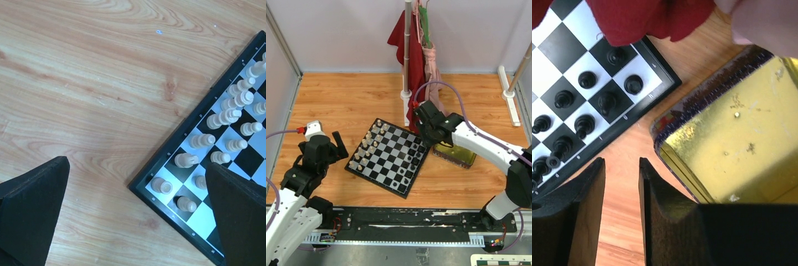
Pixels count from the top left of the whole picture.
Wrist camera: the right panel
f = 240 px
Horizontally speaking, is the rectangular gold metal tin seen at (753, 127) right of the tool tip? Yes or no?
Yes
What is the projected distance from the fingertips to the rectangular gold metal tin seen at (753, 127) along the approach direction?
0.084 m
